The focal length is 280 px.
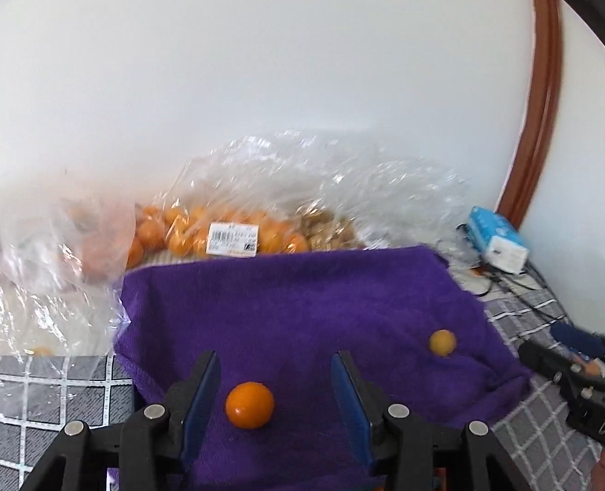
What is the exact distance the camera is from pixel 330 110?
1.220ft

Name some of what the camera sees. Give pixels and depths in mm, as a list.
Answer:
- yellow-orange fruit (442, 342): 230 mm
- purple towel (304, 307): 266 mm
- orange fruit (249, 404): 152 mm

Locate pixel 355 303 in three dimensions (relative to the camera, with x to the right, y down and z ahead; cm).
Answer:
(5.5, 5.9, 28.2)

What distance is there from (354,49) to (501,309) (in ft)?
1.359

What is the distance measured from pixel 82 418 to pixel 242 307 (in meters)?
0.173

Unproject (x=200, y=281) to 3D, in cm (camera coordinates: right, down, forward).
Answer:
(-9.2, 3.2, 24.2)

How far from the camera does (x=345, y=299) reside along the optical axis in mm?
284

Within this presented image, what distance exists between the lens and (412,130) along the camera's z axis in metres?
0.420

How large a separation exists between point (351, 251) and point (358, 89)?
24.5 centimetres

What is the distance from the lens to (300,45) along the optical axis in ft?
1.026

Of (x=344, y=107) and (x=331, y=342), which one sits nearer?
(x=331, y=342)

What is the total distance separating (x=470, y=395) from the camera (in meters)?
0.200

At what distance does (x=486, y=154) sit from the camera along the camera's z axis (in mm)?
486

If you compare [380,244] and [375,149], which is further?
[375,149]

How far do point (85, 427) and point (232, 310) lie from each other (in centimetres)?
19.6

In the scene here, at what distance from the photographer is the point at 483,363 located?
8.99 inches

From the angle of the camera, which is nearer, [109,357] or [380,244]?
[109,357]

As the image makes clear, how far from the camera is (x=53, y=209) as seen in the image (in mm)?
209
